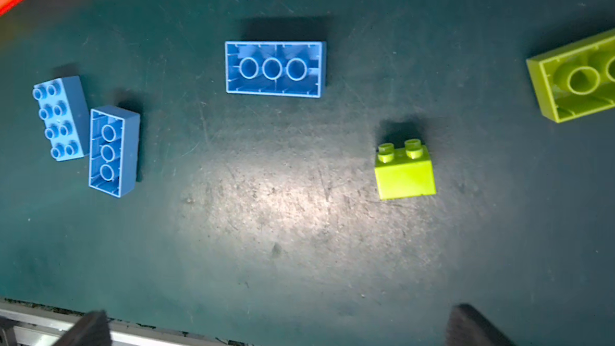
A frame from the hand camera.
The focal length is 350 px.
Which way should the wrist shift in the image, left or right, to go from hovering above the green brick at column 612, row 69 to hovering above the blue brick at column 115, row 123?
Left
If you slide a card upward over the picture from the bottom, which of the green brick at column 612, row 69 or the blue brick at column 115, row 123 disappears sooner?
The blue brick
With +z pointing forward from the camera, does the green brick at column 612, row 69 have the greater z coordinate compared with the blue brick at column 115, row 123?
No
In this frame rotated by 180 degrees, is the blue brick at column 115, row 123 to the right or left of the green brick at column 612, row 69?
Right
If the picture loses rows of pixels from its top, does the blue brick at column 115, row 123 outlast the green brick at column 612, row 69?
Yes
